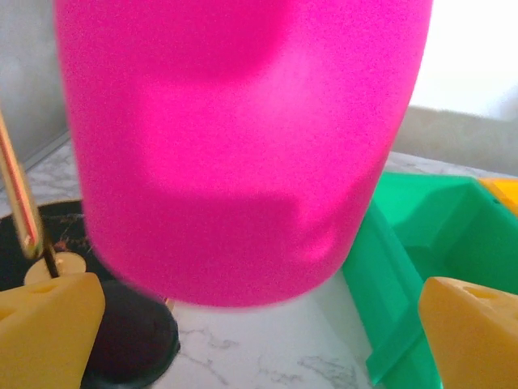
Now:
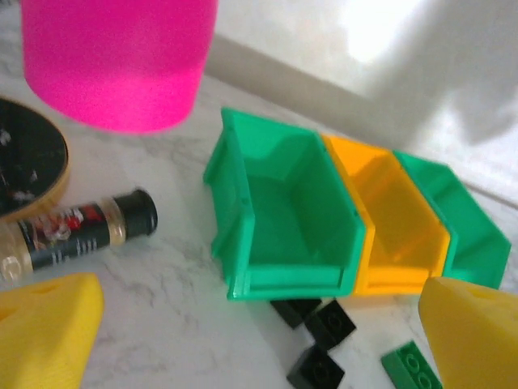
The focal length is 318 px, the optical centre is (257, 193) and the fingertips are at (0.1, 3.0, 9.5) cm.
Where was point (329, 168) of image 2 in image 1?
[512, 223]
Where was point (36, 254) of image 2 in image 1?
out of view
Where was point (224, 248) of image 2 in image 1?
[391, 373]
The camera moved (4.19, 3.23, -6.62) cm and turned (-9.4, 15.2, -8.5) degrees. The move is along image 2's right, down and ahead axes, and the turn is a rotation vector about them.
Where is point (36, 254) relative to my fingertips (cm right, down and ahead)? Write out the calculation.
In image 1: out of view, so can't triangulate
Depth ≈ 20.1 cm
Right of the camera ≈ -14.2 cm
Down from the camera ≈ 4.0 cm
From the fingertips = (right, down, depth) - fingertips = (-14.2, 4.0, 20.1) - (0.1, 3.0, 9.5) = (-14.3, 1.0, 10.6) cm
Between the fingers? no
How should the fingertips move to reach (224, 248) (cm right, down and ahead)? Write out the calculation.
In image 1: (391, 373)
Lens distortion: small
With the camera's turn undone = (391, 373) rotated by (9.4, -15.2, 8.5) degrees = (274, 311)
Shift in y = 311 - 248 = 63 px
Pixels from centre = 311 - 193 = 118 px
Depth = (focal length × move down - pixels from centre × move ahead) / shift = (318 × 3.23 - 118 × (-6.62)) / 63 = (1027.14 - (-781.16)) / 63 = 1808.3 / 63 = 28.7 cm
Right of the camera = (x - centre x) × depth / focal length = (224 - 257) × 28.7 / 318 = -3.0 cm
Down from the camera = (y - centre y) × depth / focal length = (248 - 193) × 28.7 / 318 = 5.0 cm
From the fingertips = (right, down, depth) - fingertips = (-3.0, 5.0, 28.7) - (0.1, 3.0, 9.5) = (-3.1, 2.0, 19.2) cm
Between the fingers? no
